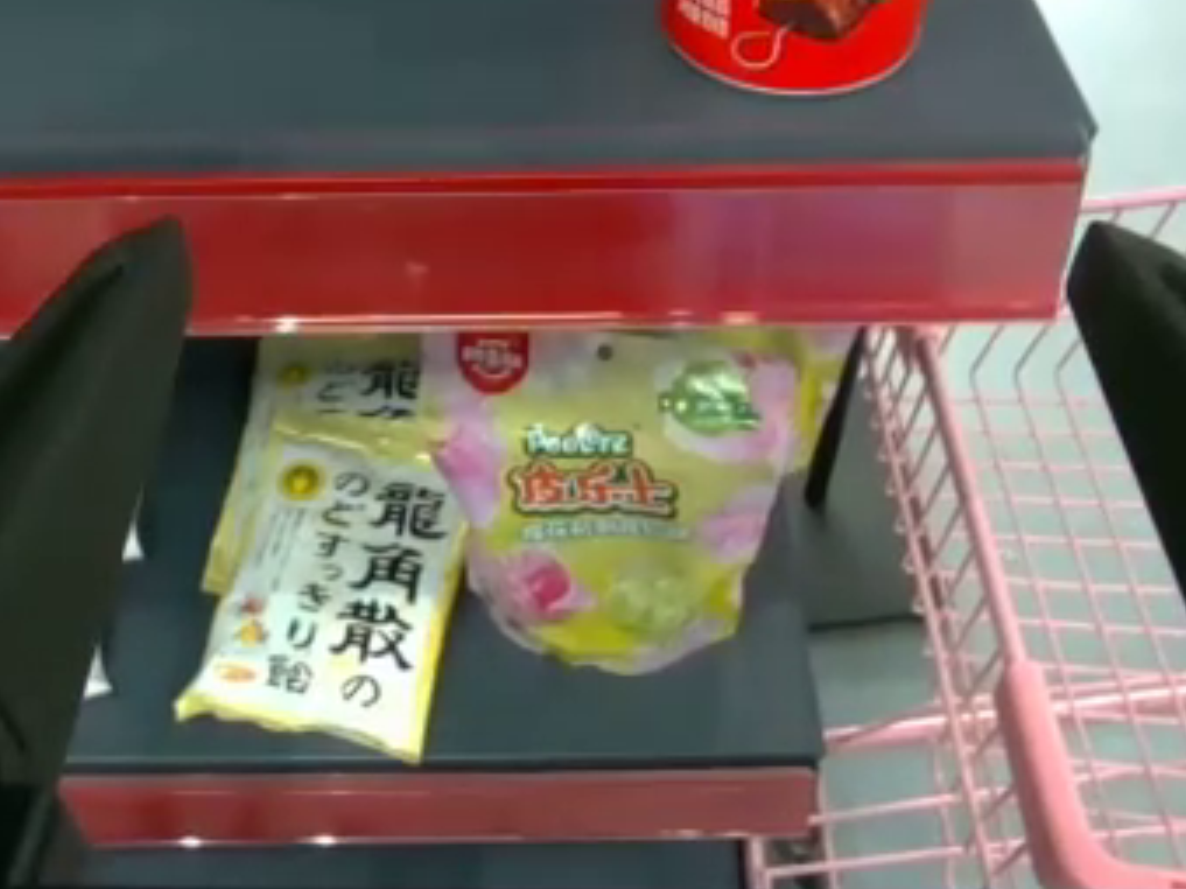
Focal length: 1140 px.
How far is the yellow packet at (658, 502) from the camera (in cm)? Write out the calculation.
Actual size ≈ 15.1 cm
Edge pixels: (460, 502), (771, 502)
Size in pixels = 771 - 460 = 311 px
Distance = focal length · actual size / size in pixels = 1140 · 15.1 / 311 = 55.4 cm
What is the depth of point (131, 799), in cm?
59.2
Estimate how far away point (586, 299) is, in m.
0.282
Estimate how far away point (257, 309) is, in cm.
28.4
